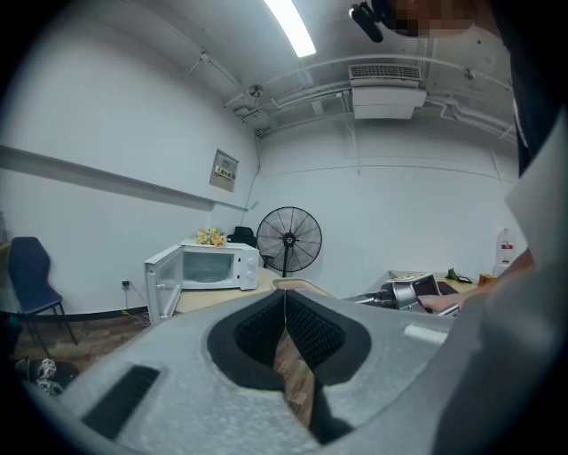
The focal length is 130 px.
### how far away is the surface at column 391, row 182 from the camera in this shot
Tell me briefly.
The surface at column 391, row 182 is at a depth of 1.49 metres.

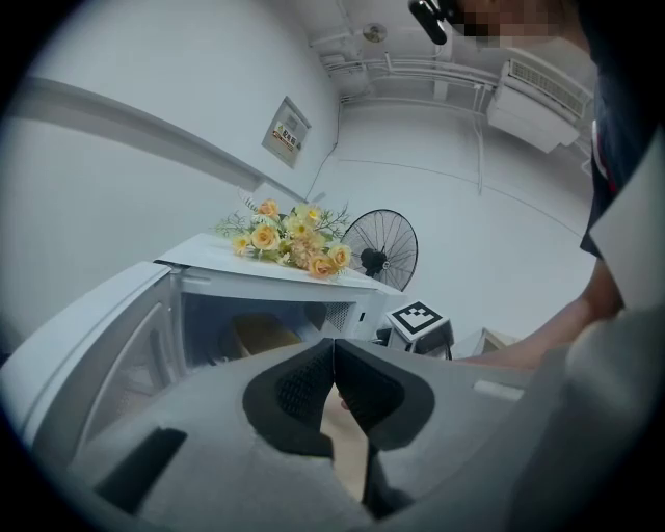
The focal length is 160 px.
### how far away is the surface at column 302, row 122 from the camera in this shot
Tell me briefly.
The surface at column 302, row 122 is at a depth of 1.26 metres.

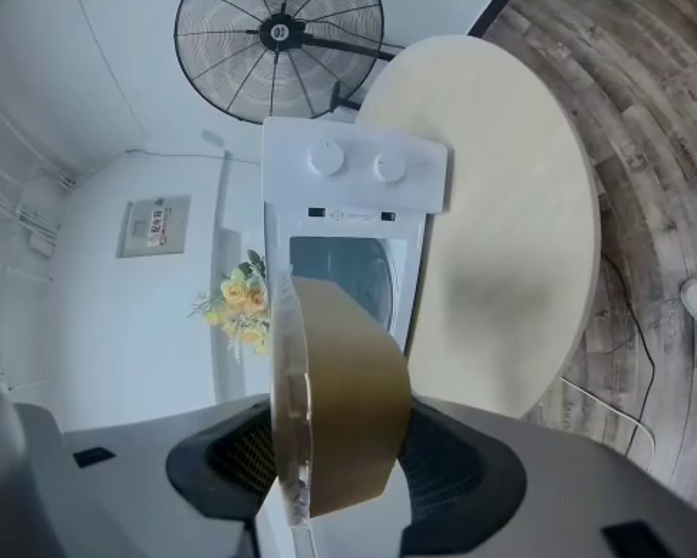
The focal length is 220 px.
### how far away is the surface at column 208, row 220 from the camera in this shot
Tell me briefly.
The surface at column 208, row 220 is at a depth of 1.29 metres.

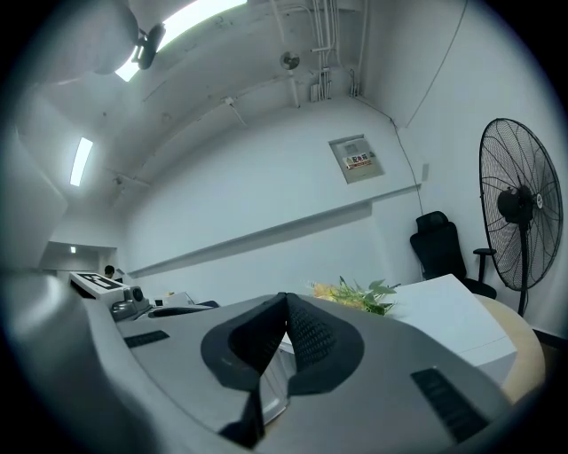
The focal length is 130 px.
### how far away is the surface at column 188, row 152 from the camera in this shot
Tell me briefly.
The surface at column 188, row 152 is at a depth of 1.72 metres.

